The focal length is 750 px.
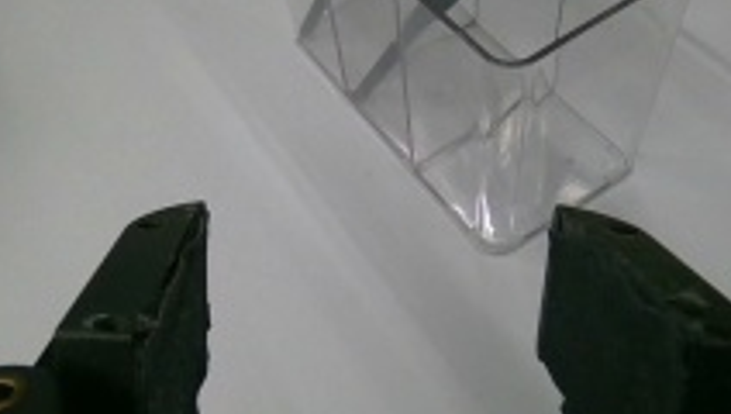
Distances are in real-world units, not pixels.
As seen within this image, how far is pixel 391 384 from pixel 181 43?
17.0cm

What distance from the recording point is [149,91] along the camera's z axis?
29.4 centimetres

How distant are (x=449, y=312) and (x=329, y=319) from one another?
0.037m

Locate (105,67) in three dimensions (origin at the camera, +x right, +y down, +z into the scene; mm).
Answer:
(-109, -58, 304)

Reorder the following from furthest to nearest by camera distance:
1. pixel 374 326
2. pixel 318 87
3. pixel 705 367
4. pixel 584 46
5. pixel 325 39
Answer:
pixel 318 87 > pixel 325 39 > pixel 374 326 > pixel 584 46 > pixel 705 367

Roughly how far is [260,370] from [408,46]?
10.6cm

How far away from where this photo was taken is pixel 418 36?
19.0 centimetres

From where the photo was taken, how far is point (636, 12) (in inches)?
6.92

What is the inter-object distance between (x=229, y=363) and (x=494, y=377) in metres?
0.079

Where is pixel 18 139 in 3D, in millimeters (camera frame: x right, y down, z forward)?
(-139, -27, 288)

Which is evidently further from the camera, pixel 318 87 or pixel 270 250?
pixel 318 87

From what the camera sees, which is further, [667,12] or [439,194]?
[439,194]

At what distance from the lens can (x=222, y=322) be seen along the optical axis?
0.237 metres

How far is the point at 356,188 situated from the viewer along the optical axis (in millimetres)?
259

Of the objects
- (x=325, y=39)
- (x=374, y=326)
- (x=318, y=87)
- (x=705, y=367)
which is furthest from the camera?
(x=318, y=87)

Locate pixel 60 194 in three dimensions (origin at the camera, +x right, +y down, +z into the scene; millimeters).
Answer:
(-114, -5, 271)

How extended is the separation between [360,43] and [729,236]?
0.414ft

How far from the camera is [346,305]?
0.773ft

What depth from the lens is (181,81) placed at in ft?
0.967

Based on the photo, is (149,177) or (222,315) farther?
(149,177)

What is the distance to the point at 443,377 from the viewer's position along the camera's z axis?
220 mm

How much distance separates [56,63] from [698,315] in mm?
294

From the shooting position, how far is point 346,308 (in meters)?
0.235
